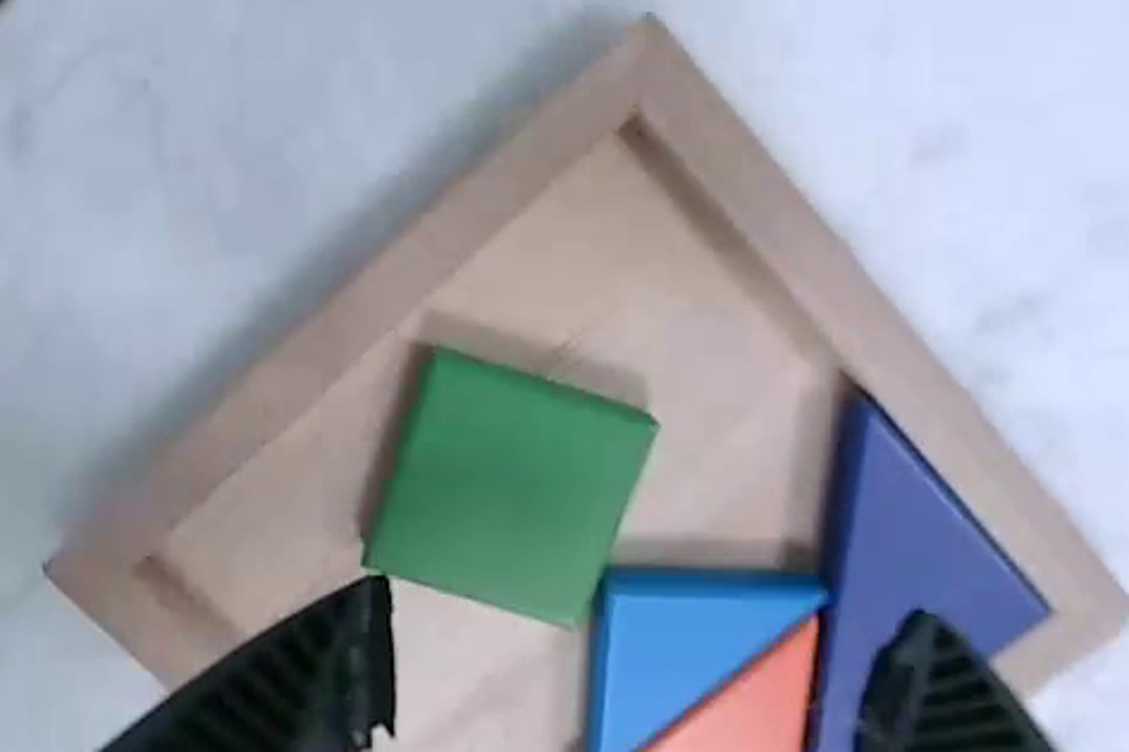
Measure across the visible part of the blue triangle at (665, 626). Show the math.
Real size ≈ 2.6 cm
Endpoints: (621, 569), (717, 692)
Apparent size = √((717 - 621)² + (692 - 569)²) = 156 px
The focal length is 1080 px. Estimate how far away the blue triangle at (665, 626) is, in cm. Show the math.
Distance = focal length × real size / apparent size = 1080 × 2.6 / 156 = 18.0 cm
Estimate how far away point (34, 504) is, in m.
0.174
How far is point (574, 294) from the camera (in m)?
0.165
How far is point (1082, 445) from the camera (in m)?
0.176
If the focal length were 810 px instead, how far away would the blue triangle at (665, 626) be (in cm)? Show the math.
Distance = focal length × real size / apparent size = 810 × 2.6 / 156 = 13.5 cm
